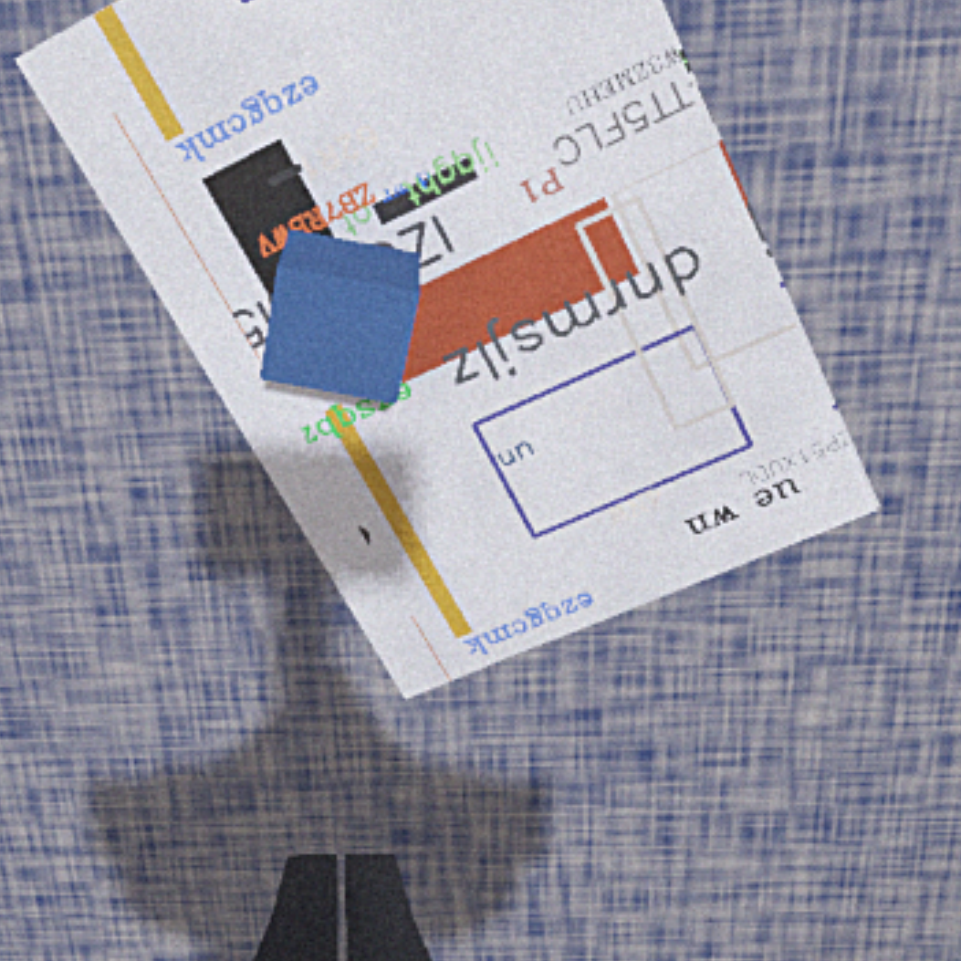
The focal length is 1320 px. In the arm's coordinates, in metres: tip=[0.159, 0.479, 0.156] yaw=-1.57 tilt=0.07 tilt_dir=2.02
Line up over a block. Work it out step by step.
Block: at (340, 316)
Spot straight below the gripper: (382, 364)
Offset right in the picture ≈ -0.007 m
Offset up in the picture ≈ 0.020 m
Picture right, in the arm's axes = (cos(yaw), sin(yaw)) = (cos(-1.57), sin(-1.57)) = (0.001, -1.000)
Picture up, in the arm's axes = (-sin(yaw), cos(yaw)) = (1.000, 0.001)
Move = offset right * picture right + offset up * picture up = -0.007 * (0.001, -1.000) + 0.020 * (1.000, 0.001) = (0.020, 0.007) m
Target = tip + move = (0.159, 0.479) + (0.020, 0.007) = (0.179, 0.486) m
Length of the move = sqrt(0.020^2 + 0.007^2) = 0.021 m
Lined up before moving (within 0.02 m)? 0.021 >= 0.02, so no
